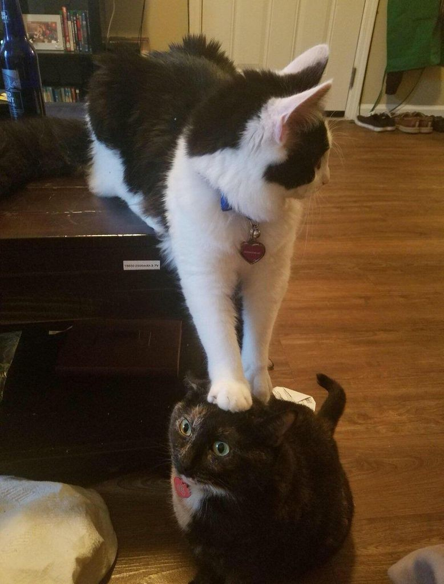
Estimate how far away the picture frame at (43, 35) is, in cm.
281.1
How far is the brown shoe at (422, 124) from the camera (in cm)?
364.3
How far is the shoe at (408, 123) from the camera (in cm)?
363.9
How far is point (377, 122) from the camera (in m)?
3.63
